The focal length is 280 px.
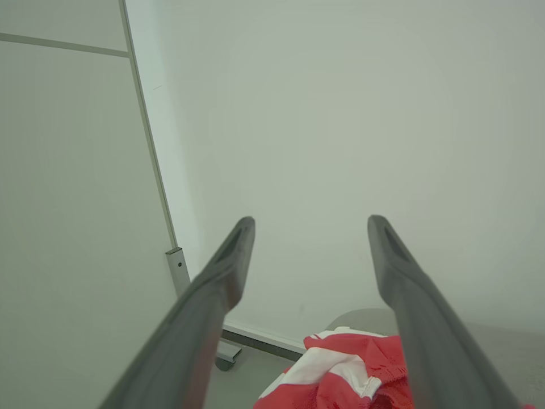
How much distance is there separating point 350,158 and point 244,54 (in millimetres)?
359

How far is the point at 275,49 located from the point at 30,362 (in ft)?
2.609

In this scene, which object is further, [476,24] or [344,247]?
[344,247]

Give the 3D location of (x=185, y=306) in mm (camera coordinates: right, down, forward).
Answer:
(-22, 26, 73)

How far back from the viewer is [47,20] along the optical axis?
0.567 m

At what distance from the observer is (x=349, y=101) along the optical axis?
555 millimetres

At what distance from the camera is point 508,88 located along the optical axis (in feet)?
1.319

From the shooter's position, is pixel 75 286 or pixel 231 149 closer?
pixel 75 286

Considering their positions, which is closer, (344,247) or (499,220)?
(499,220)

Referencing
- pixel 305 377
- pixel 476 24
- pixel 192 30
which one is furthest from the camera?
pixel 192 30

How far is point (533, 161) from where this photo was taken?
0.397 metres

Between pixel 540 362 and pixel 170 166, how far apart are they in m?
0.853

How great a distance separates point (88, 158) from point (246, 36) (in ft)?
1.446

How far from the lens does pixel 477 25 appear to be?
41.2 centimetres

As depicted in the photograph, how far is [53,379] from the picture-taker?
56.2 cm

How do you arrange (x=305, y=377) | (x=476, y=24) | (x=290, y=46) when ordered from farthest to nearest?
1. (x=290, y=46)
2. (x=476, y=24)
3. (x=305, y=377)

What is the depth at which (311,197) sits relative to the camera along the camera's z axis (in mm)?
644

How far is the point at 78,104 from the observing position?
61.6 centimetres

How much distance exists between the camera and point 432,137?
1.571 ft

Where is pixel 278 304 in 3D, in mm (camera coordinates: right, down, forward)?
(18, 283, 769)

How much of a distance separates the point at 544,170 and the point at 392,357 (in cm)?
41.5

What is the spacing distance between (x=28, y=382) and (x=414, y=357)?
2.421ft

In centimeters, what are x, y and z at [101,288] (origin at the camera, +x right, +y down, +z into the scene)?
(-37.9, 18.8, 64.5)
